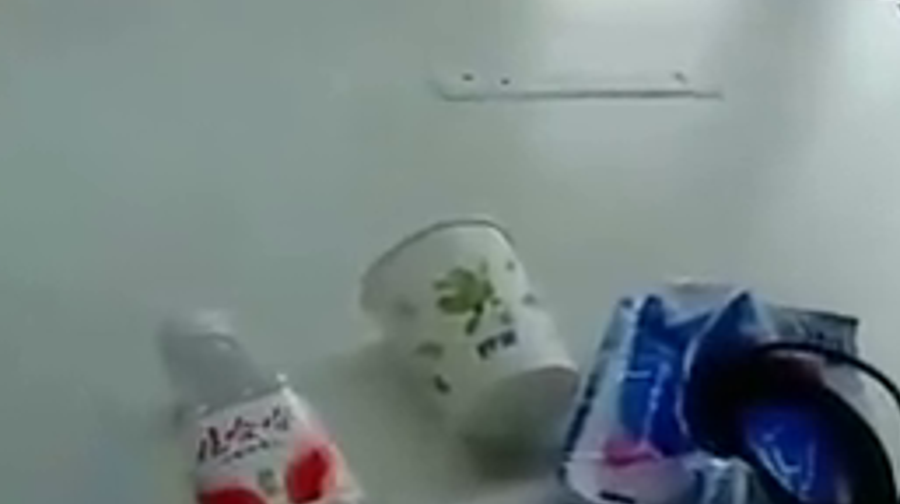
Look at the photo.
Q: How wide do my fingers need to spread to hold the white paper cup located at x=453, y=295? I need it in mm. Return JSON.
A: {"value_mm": 55}
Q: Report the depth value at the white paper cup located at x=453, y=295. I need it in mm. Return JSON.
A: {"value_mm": 285}
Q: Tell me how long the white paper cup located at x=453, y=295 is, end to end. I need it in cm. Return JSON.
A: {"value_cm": 9.8}
